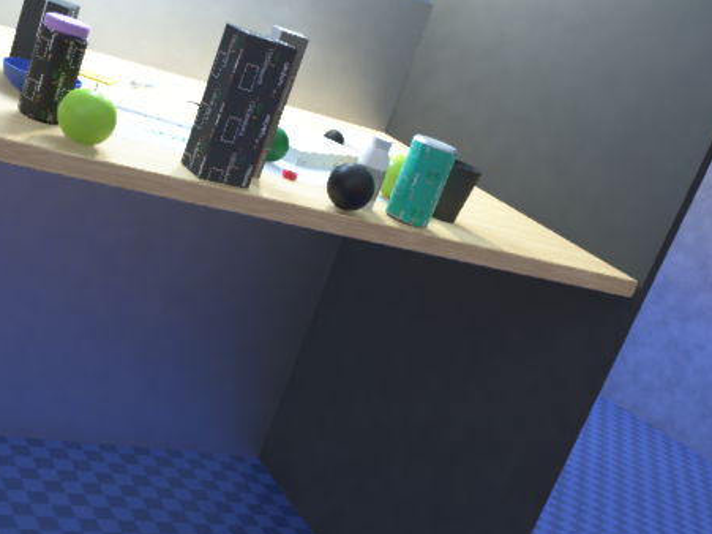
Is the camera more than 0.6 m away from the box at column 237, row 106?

yes

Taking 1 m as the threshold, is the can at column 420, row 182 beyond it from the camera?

yes

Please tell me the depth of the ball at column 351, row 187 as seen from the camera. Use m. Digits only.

1.39

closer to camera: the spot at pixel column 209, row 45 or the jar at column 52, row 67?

jar at column 52, row 67

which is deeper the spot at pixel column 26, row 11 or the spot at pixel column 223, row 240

spot at pixel column 223, row 240

